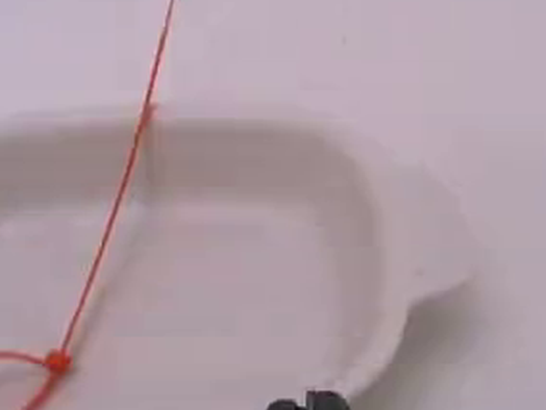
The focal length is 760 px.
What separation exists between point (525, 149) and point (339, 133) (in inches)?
4.08

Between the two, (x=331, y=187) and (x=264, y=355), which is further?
(x=331, y=187)

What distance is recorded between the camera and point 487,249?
12.07 inches

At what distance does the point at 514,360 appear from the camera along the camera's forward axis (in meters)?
0.27

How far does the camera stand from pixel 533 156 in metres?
0.34

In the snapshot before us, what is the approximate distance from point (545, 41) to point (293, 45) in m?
0.14

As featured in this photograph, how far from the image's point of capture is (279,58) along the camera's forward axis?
0.41 meters

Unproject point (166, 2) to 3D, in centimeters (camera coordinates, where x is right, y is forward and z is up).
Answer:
(-6.4, 45.4, 12.3)

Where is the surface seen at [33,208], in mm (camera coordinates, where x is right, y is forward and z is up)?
(-102, 326, -1)

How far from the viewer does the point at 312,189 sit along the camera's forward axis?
1.026 ft

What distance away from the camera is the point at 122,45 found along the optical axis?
1.389ft

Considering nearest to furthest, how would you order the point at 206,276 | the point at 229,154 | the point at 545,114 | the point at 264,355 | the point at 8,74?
the point at 264,355, the point at 206,276, the point at 229,154, the point at 545,114, the point at 8,74

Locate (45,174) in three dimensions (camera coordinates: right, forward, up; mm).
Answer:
(-96, 322, 13)

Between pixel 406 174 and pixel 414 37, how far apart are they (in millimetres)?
158

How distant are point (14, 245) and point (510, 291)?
7.93 inches

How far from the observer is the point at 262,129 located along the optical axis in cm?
31.6

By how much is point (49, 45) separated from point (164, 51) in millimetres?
67

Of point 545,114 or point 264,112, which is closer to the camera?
point 264,112

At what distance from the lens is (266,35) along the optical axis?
42.5 centimetres

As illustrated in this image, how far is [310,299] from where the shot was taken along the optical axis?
0.29 m

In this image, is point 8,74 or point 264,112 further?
point 8,74

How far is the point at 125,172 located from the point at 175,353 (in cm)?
8.7

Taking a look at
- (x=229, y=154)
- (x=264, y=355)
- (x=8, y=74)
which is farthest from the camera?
(x=8, y=74)
